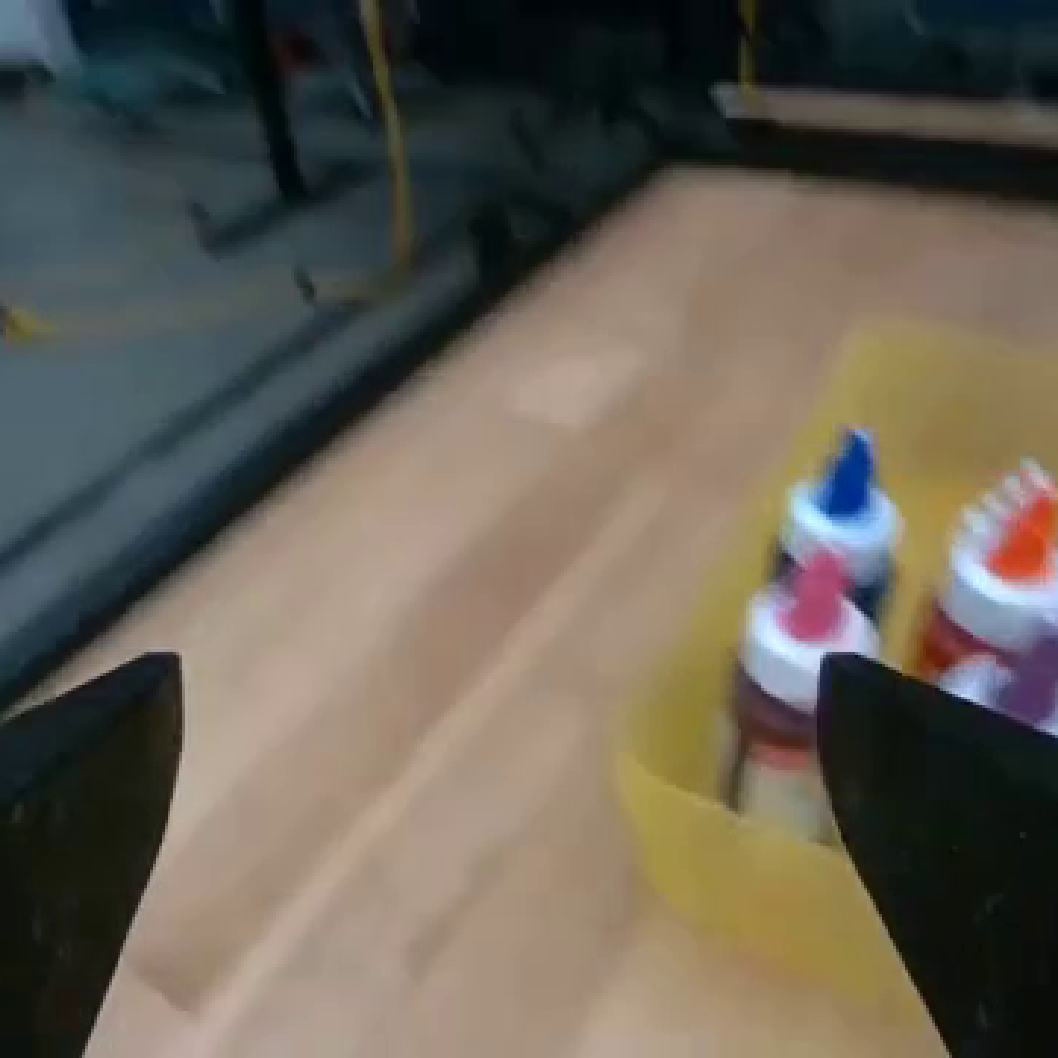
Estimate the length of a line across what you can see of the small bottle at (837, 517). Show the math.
Actual size ≈ 3.3 cm
Endpoints: (785, 506), (900, 531)
Apparent size = √((900 - 785)² + (531 - 506)²) = 118 px
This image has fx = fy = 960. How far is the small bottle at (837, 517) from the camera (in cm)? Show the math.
Depth = focal length × actual size / apparent size = 960 × 3.3 / 118 = 26.8 cm
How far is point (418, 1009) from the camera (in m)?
0.268
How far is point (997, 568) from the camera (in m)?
0.231
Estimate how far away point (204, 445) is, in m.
2.000
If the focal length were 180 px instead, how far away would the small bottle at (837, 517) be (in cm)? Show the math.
Depth = focal length × actual size / apparent size = 180 × 3.3 / 118 = 5.0 cm
